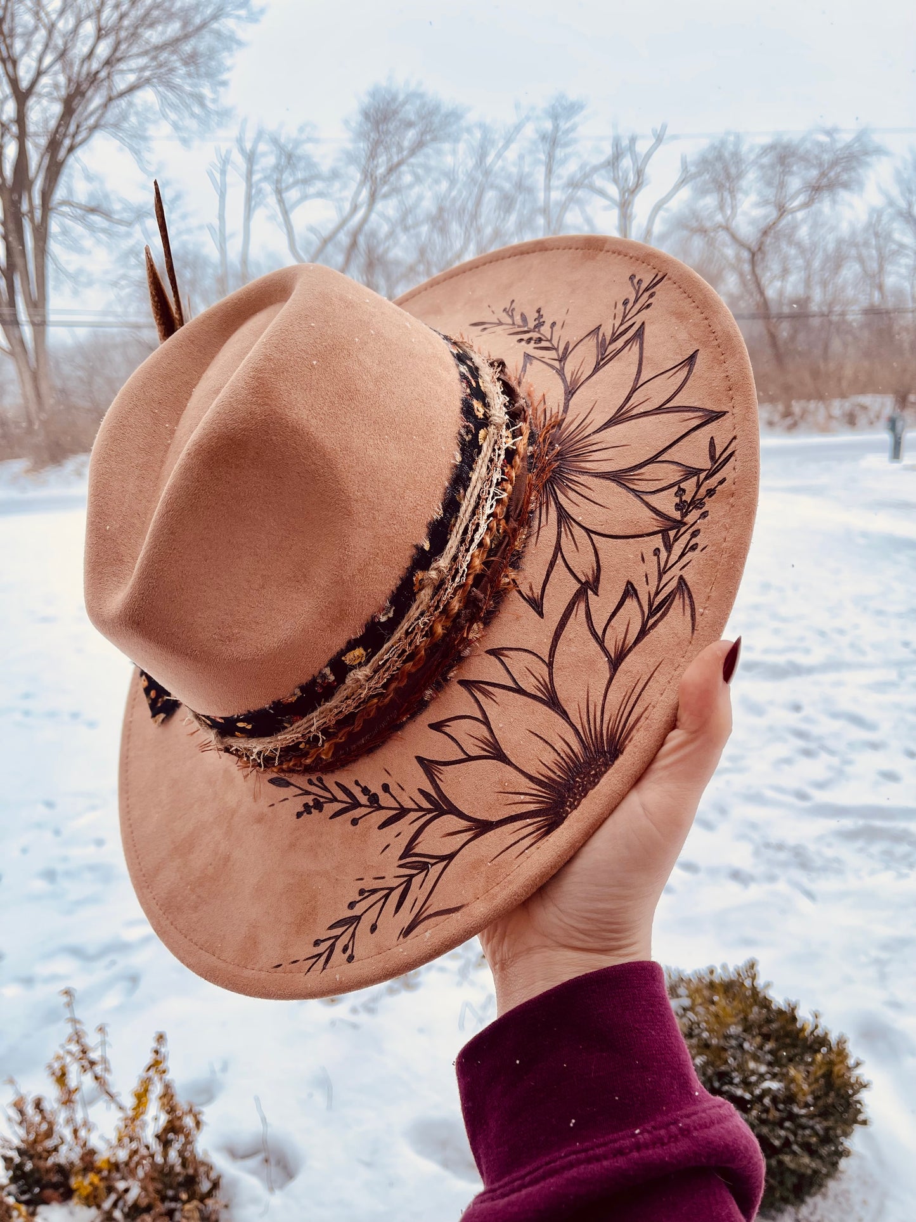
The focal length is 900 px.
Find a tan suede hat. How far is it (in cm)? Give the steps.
Pixel: (409, 591)
Endpoints: (183, 958), (629, 243)
Apparent size = √((629 − 183)² + (958 − 243)²) = 843 px
Actual size ≈ 34.2 cm
Depth = focal length × actual size / apparent size = 900 × 34.2 / 843 = 36.5 cm
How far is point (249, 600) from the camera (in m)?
0.339
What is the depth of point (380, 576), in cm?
34.3
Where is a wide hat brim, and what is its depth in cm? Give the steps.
Pixel: (523, 671)
Endpoints: (254, 995), (724, 311)
Apparent size = √((724 − 254)² + (995 − 311)²) = 830 px
Actual size ≈ 34.7 cm
Depth = focal length × actual size / apparent size = 900 × 34.7 / 830 = 37.6 cm
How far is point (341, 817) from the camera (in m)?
0.395
